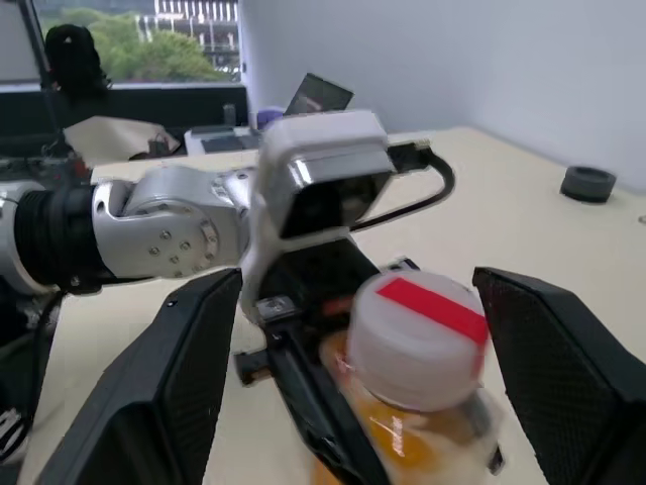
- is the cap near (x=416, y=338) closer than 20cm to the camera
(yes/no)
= Yes
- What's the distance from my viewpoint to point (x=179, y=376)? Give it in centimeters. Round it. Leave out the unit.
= 6
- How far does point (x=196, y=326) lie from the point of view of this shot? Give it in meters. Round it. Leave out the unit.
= 0.07
